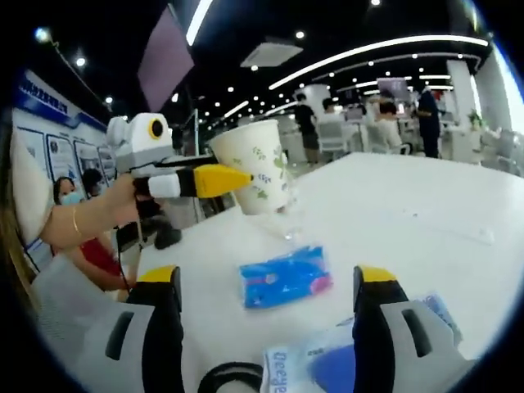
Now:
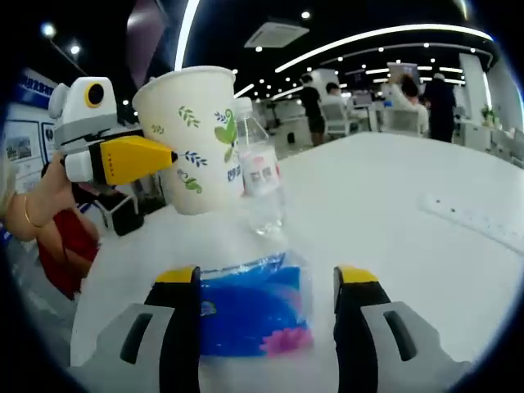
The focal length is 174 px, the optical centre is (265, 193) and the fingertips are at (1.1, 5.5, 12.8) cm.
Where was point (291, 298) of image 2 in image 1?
[319, 263]
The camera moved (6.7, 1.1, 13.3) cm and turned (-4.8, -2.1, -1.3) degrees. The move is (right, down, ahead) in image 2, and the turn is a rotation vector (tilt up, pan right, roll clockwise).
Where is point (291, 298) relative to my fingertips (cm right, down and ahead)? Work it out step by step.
Match in image 1: (319, 263)
Lens distortion: significant, but it mostly cancels in the depth
Corrected for the turn = (319, 263) rotated by (4.8, 2.1, 1.3) degrees = (323, 249)
Shift in y = 249 − 298 = -49 px
Pixels from centre = 249 − 193 = 56 px
Depth = (focal length × move down − pixels from centre × move ahead) ÷ shift = (174 × 1.1 − 56 × 13.3) ÷ (-49) = (191.4 − 744.8) ÷ (-49) = -553.4 ÷ (-49) = 11.3 cm
Right of the camera ≈ 1.9 cm
Down from the camera ≈ 7.9 cm
Offset = (right, down, depth) − fingertips = (1.9, 7.9, 11.3) − (1.1, 5.5, 12.8) = (0.8, 2.4, -1.5) cm
Between the fingers? no
